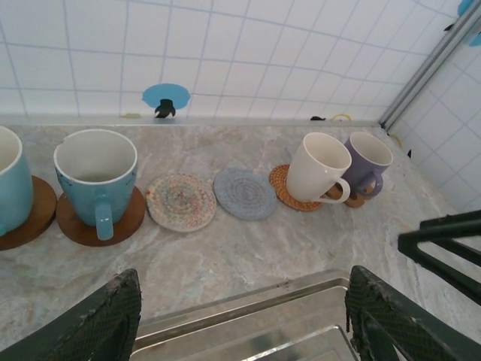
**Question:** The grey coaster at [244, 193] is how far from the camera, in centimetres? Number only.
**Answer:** 48.7

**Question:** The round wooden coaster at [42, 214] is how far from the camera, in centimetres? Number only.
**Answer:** 36.0

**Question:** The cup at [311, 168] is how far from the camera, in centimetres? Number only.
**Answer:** 44.2

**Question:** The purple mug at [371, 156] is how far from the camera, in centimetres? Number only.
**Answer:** 55.2

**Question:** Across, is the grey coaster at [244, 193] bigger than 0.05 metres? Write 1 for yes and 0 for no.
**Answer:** 1

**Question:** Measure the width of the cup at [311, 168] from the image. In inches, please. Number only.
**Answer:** 3.5

